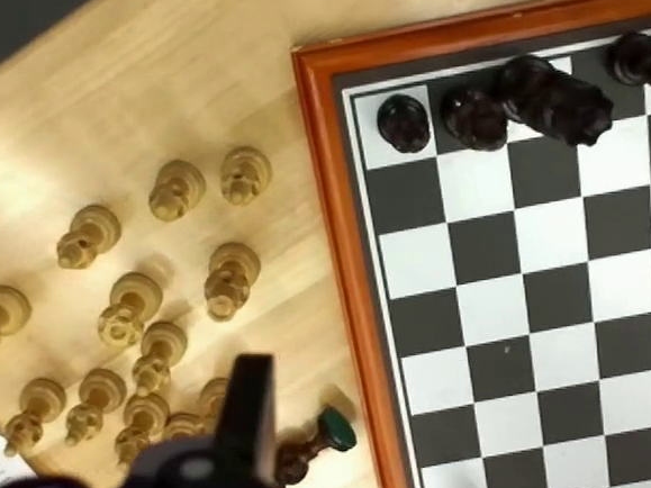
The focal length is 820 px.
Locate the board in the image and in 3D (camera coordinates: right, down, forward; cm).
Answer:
(626, 287), at (18.0, 2.6, 48.5)

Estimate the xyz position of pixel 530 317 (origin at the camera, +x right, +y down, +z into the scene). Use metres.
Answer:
(0.123, 0.044, 0.489)

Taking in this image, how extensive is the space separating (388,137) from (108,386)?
0.763 ft

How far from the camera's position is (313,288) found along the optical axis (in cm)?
50.5

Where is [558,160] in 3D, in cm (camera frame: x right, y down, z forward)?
(13.1, -4.7, 46.4)

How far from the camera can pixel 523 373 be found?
49.9cm

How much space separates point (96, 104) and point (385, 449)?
0.271 m

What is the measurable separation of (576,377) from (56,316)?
32.3cm

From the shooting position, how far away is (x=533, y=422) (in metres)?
0.508

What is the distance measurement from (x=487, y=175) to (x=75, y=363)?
0.914ft

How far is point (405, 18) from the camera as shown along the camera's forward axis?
46.2 centimetres

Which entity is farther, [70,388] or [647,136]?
[70,388]

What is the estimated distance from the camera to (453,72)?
453 mm

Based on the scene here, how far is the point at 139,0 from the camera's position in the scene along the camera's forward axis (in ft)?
1.504

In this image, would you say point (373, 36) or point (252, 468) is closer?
point (252, 468)

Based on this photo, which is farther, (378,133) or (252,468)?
(378,133)

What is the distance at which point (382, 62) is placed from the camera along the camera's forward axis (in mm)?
455

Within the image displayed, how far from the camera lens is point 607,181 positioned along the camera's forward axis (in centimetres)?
46.8
